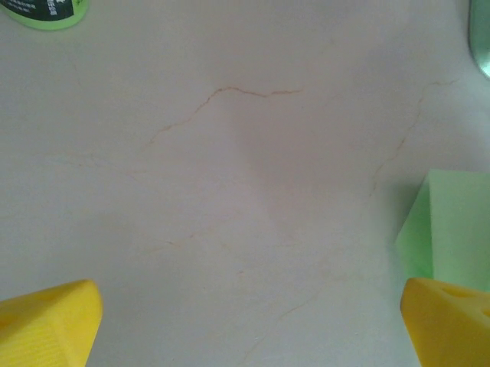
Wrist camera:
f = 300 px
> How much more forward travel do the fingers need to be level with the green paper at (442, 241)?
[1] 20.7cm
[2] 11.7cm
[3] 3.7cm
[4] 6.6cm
[2] 11.7cm
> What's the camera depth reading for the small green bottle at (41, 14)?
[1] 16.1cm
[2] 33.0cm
[1] 16.1cm
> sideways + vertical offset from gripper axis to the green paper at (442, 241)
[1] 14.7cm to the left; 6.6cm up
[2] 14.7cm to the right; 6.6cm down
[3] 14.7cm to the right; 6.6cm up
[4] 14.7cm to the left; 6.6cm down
[2] 14.7cm to the right; 6.6cm down
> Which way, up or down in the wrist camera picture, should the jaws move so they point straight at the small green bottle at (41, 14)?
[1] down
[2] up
[2] up
